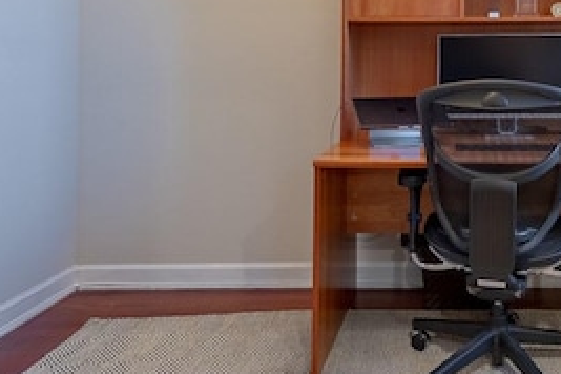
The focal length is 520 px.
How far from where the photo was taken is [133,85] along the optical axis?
2825 mm

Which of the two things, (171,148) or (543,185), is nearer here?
(543,185)

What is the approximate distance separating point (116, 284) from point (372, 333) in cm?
139

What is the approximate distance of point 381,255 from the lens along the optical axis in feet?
8.62

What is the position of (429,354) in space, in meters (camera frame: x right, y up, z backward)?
(0.59, -0.63, -2.05)

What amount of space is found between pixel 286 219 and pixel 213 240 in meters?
0.38

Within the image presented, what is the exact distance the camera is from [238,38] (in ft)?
8.65

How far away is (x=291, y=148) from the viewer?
267cm

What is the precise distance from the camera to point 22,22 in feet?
8.25

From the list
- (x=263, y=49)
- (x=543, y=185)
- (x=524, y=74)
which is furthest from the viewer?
(x=263, y=49)

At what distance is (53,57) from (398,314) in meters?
1.98

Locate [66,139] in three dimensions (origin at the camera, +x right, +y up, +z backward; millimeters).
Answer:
(-968, 266, -2871)

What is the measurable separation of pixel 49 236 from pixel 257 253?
36.9 inches

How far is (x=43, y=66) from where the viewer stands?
2.67m

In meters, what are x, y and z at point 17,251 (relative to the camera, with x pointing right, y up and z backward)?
(-1.04, -0.23, -2.69)

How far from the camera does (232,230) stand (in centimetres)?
283

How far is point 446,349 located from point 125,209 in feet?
5.67

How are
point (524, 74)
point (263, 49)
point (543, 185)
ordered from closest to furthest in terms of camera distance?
point (543, 185)
point (524, 74)
point (263, 49)

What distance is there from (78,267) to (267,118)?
1.19 m

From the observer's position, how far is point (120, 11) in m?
2.77

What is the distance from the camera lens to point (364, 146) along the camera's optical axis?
2057mm

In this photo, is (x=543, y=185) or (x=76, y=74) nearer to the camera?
(x=543, y=185)
